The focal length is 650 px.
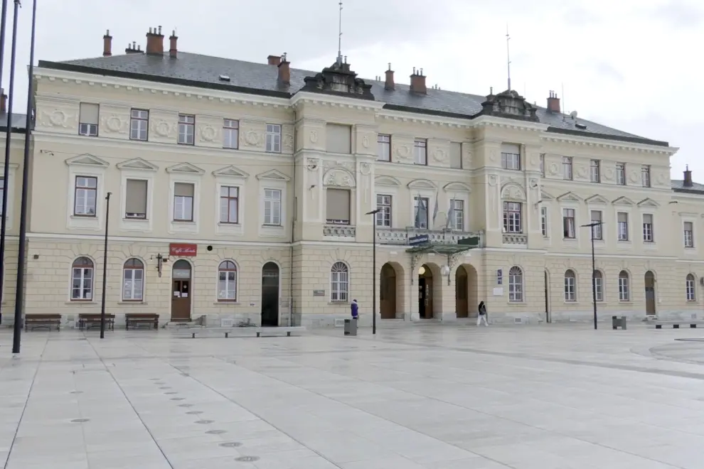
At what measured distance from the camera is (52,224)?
31.5 metres

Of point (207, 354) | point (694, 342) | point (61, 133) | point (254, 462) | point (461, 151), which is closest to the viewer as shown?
point (254, 462)

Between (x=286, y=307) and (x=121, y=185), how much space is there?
1064 cm

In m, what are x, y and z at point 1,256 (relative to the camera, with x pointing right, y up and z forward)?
(-10.93, -0.70, 20.31)

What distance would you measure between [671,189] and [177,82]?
118 feet

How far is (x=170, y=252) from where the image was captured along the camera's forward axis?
33375 millimetres

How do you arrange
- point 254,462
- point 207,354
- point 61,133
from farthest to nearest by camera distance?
point 61,133 → point 207,354 → point 254,462

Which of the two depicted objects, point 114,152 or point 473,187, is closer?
point 114,152

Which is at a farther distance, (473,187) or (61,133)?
(473,187)

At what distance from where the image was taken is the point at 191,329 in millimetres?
27125

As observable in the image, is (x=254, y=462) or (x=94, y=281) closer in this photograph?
(x=254, y=462)

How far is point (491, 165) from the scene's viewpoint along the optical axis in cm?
3991

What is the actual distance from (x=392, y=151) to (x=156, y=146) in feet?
44.5

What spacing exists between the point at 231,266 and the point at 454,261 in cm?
1313

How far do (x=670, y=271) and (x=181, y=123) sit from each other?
1407 inches

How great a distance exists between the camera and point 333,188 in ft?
118

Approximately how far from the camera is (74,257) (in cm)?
3173

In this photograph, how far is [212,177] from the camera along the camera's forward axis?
114ft

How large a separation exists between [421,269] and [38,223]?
21.3 meters

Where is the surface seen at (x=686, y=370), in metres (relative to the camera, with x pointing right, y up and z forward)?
(7.46, -3.03, 14.50)

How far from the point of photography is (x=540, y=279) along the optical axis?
4106cm

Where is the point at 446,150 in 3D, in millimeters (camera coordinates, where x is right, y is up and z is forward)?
(5855, 5197, 40125)

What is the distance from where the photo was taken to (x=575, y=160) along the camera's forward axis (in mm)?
44438
